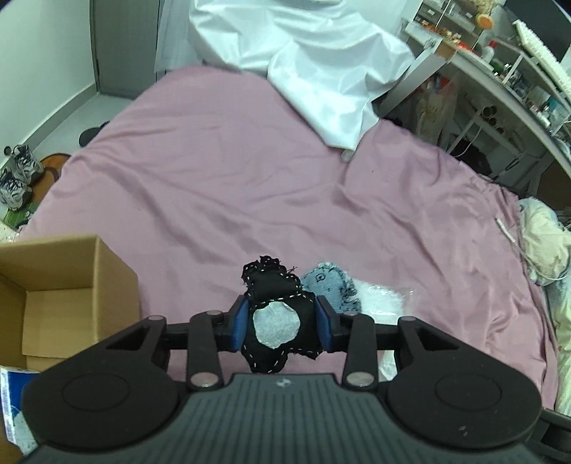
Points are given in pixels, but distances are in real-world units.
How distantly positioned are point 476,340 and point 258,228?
11.84 inches

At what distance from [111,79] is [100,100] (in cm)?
13.2

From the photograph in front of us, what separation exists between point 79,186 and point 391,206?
0.425m

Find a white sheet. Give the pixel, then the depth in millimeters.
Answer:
(311, 68), 517 millimeters

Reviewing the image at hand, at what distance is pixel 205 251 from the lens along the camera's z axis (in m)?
0.260

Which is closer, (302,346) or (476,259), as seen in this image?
(302,346)

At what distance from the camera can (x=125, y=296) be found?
0.173 metres

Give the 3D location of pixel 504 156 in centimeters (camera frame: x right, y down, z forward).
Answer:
(91.3, -33.5, 77.0)

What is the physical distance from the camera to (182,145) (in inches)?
13.14

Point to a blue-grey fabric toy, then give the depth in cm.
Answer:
(330, 286), 24.5 cm

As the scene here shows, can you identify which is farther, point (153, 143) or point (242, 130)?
point (242, 130)

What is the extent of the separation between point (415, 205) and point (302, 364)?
0.924 ft

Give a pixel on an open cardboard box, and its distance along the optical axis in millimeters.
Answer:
(61, 296), 192 millimeters

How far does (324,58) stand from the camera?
0.516m

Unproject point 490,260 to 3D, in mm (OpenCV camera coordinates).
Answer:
(373, 41, 370)

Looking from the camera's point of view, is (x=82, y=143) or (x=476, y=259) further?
(x=82, y=143)

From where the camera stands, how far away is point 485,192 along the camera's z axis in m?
0.470

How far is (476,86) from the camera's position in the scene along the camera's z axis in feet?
2.114

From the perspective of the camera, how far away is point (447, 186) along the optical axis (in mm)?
421

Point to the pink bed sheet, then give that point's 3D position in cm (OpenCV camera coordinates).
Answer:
[232,186], at (-6.0, -6.2, 31.3)

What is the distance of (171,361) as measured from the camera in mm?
200
